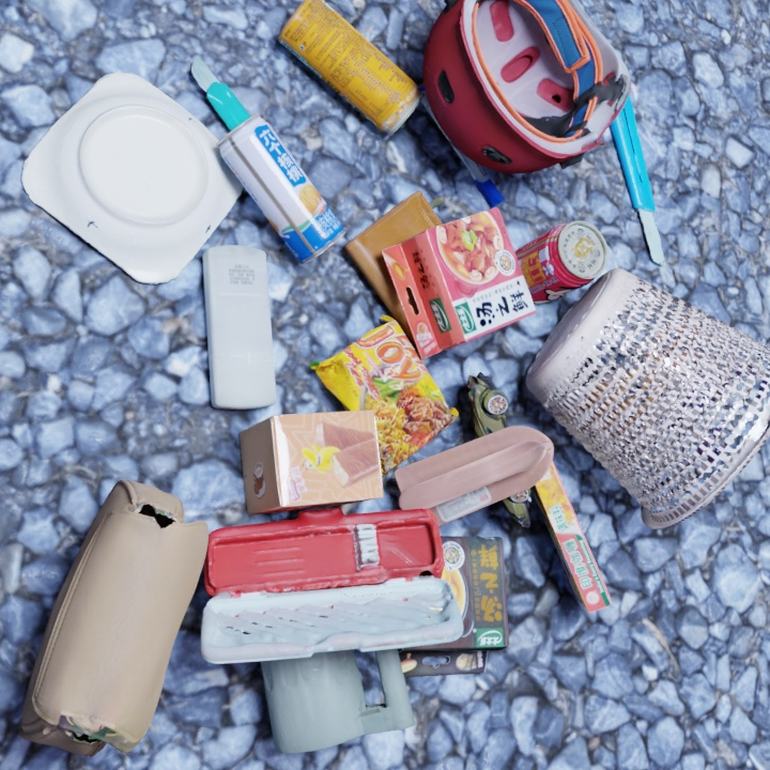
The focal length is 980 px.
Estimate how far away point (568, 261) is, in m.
0.975
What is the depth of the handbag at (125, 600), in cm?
73.9
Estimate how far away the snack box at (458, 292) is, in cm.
94.6
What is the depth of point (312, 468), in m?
0.816
